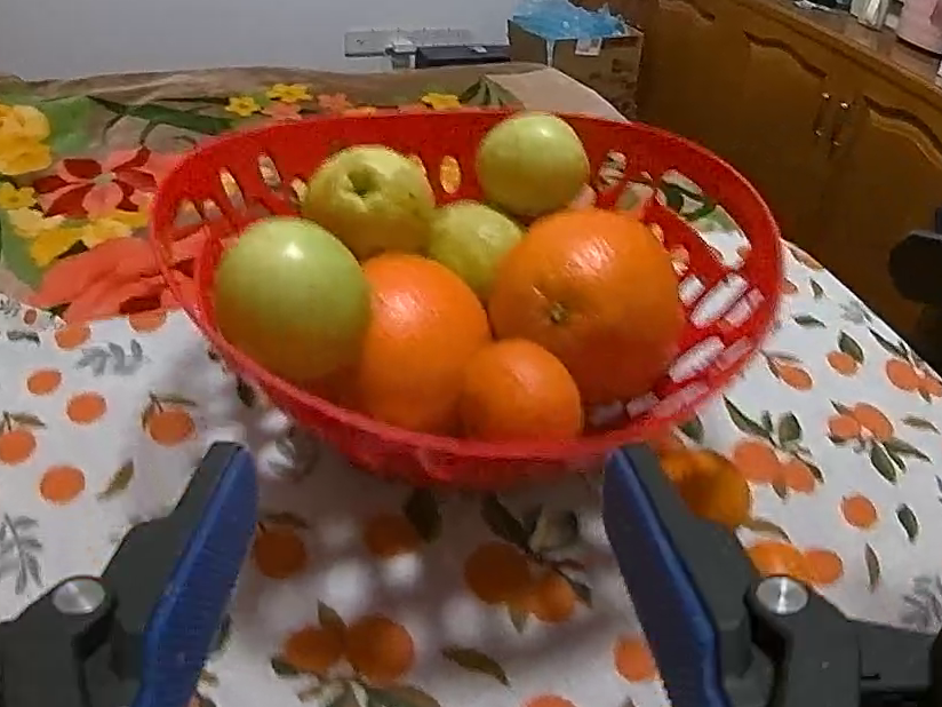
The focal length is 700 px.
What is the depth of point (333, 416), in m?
0.182
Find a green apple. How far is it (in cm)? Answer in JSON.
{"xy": [290, 292], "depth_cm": 20.4}
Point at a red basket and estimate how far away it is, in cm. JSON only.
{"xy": [240, 179], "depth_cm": 31.0}
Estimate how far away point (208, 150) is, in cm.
29.1
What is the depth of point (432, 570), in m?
0.246
